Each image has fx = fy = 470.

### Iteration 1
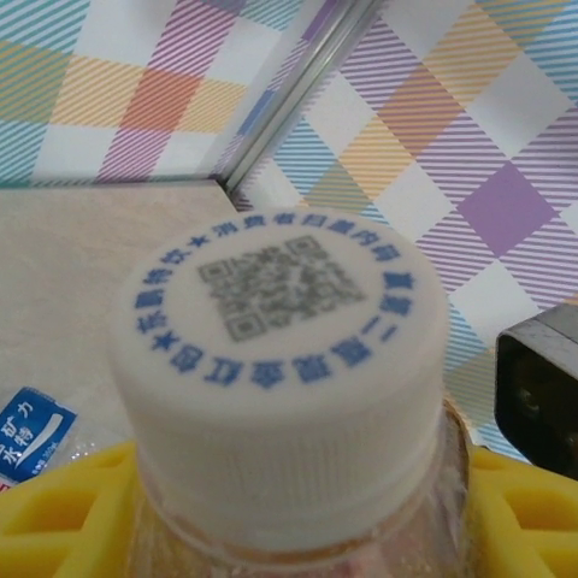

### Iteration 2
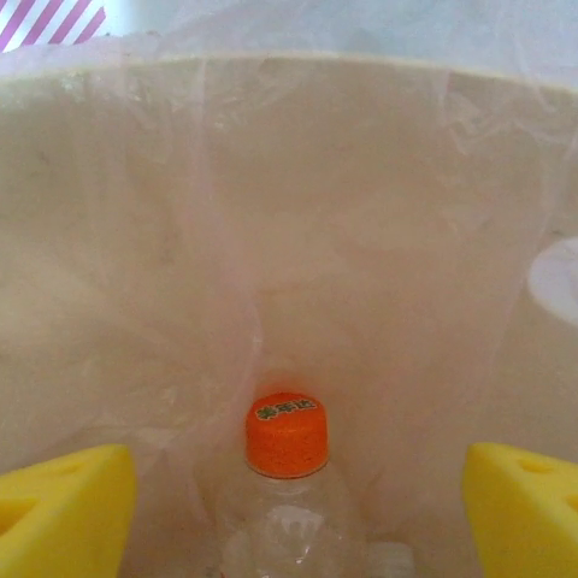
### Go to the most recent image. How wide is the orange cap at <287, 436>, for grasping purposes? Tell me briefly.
Best guess: 2.9 cm.

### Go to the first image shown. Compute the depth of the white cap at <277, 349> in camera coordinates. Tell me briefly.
Roughly 5.6 cm.

